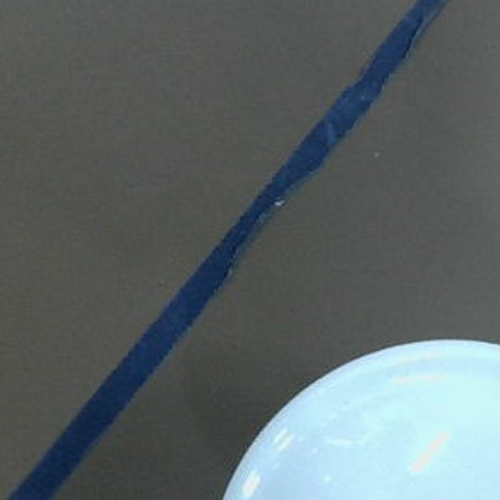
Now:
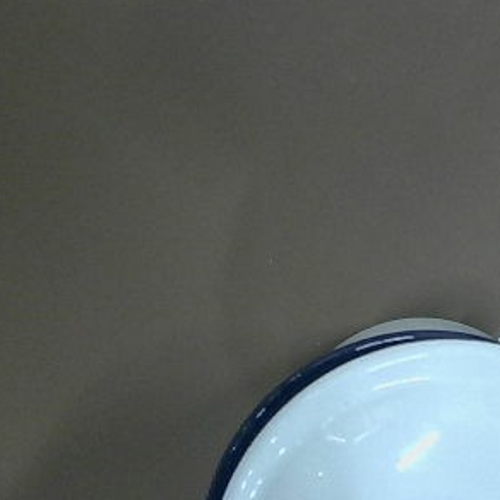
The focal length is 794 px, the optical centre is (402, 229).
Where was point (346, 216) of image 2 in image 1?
out of view
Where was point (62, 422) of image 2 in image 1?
out of view
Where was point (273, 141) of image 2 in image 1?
out of view
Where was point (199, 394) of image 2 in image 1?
out of view
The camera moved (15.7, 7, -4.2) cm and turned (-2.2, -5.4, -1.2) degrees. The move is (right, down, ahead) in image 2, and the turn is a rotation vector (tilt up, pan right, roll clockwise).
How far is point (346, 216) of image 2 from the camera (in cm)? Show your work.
Match in image 1: out of view, so can't triangulate
Depth ≈ 29.3 cm
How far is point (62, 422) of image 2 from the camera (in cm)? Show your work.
Match in image 1: out of view, so can't triangulate
Depth ≈ 29.4 cm
